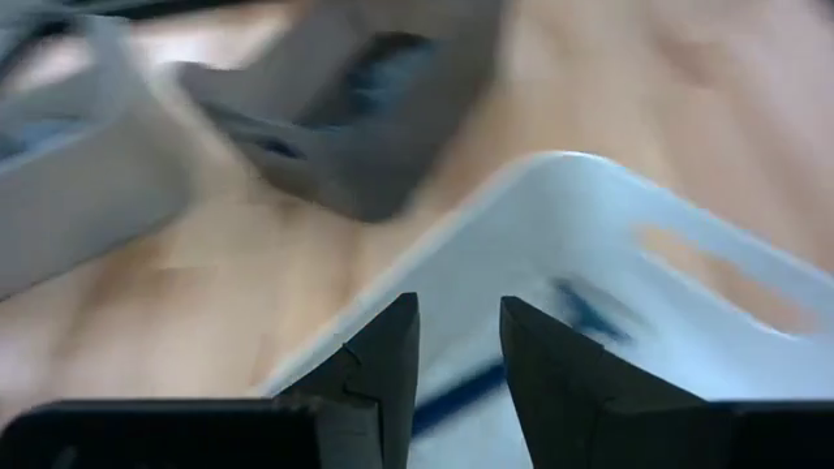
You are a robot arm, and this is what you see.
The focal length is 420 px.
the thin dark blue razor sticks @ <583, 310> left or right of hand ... right
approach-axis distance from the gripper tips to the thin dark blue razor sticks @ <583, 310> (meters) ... 0.076
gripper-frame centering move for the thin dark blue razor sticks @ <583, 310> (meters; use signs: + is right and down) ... [0.065, 0.043]
